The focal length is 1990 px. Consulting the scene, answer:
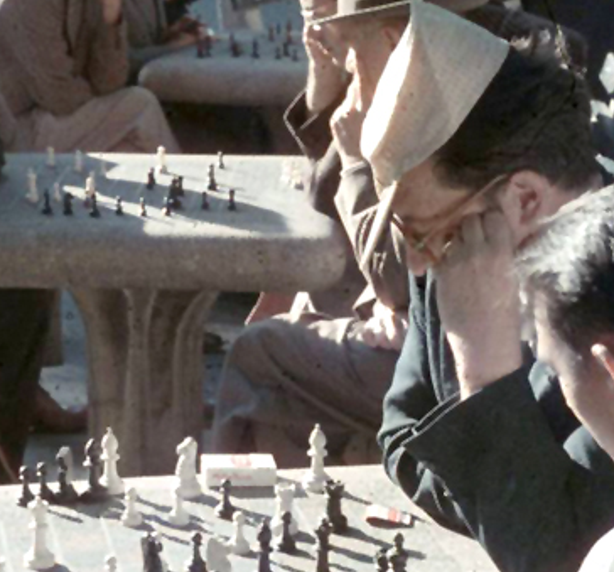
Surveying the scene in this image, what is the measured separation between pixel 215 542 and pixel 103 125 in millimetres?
4524

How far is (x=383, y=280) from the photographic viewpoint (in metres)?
4.38

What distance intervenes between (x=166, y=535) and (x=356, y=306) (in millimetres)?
2076

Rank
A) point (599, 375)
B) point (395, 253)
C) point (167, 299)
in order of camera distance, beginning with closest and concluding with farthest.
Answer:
point (599, 375), point (395, 253), point (167, 299)

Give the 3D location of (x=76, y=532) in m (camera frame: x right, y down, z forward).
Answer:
(-0.33, 0.35, 2.86)

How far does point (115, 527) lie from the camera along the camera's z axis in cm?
289

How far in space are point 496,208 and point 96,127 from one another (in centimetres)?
432

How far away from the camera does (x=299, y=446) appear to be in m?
4.78

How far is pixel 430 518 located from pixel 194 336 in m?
2.31

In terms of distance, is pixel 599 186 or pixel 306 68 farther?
pixel 306 68

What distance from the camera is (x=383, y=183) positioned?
2.92m

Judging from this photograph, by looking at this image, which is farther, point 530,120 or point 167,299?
point 167,299

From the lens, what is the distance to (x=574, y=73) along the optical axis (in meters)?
3.03

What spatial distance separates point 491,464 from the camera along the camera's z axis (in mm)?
2645

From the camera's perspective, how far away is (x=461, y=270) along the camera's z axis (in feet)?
9.27

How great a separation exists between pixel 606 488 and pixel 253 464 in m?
0.70

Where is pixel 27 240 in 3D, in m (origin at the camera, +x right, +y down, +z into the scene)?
(-0.67, -0.11, 4.77)

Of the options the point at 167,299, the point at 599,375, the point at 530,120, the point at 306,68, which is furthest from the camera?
the point at 306,68

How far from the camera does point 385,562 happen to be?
8.55 feet

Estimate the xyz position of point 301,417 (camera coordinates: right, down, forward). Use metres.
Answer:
(-0.01, 0.31, 4.72)

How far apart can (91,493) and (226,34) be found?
18.5 feet

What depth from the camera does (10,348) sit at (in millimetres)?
5380

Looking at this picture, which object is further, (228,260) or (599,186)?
(228,260)
